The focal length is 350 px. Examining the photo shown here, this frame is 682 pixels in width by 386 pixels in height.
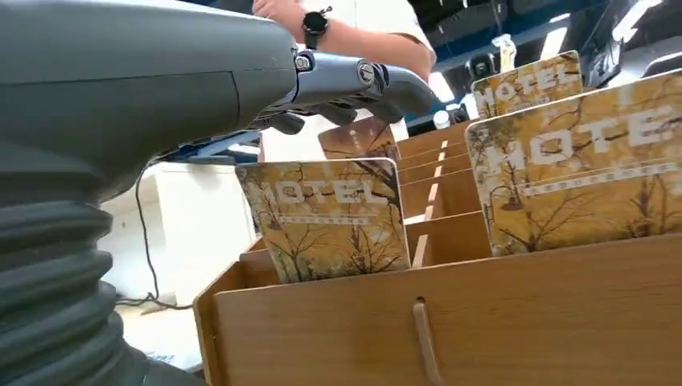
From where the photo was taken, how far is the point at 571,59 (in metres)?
0.178

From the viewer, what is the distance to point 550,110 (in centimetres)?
8.0

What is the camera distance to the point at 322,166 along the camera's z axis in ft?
0.332

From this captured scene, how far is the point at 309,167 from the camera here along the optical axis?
0.338 ft
